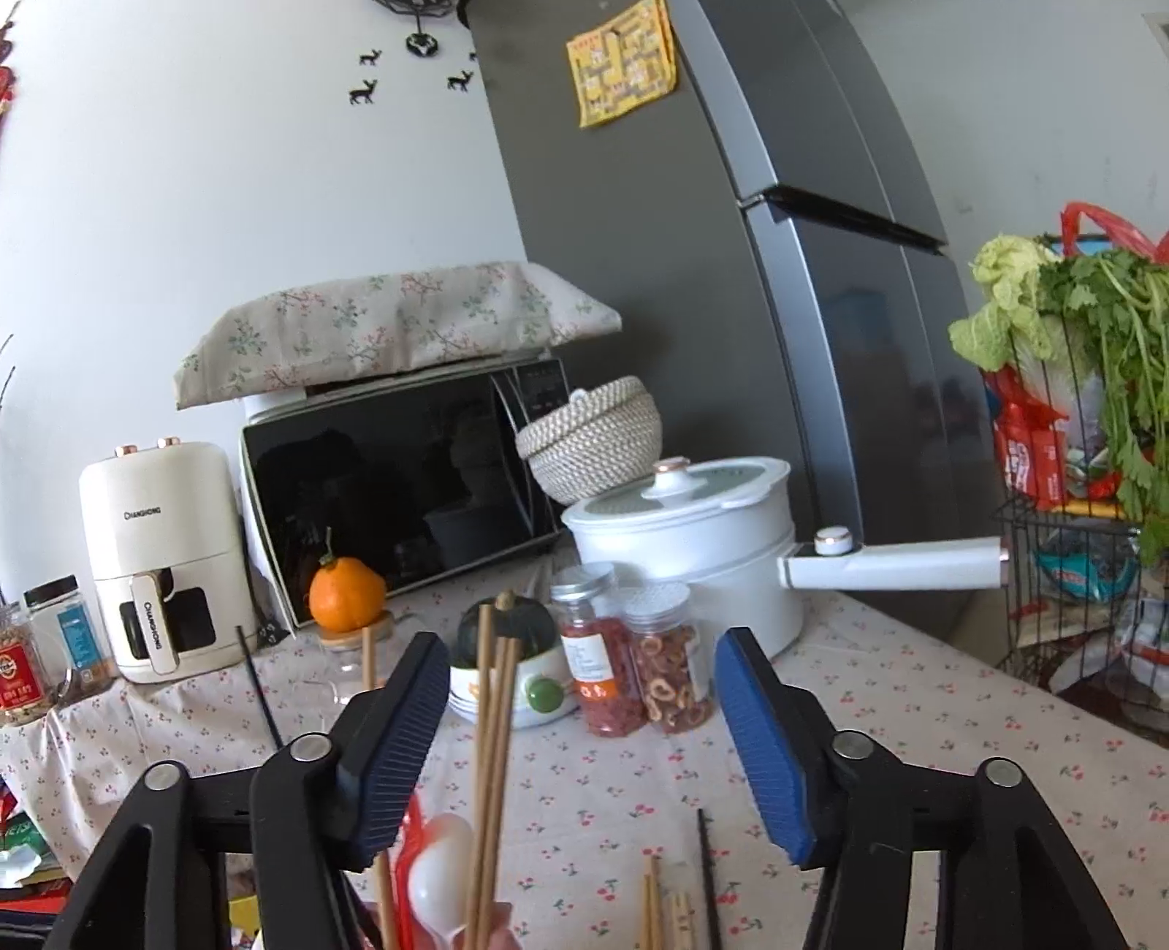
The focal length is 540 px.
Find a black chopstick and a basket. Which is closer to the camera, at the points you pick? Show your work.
Black chopstick: pixel (703, 842), depth ~ 28.2 cm
Basket: pixel (598, 443), depth ~ 56.9 cm
Depths: 28.2 < 56.9
Closer: black chopstick
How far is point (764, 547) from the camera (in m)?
0.454
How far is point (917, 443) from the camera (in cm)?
78.4
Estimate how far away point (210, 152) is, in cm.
72.1
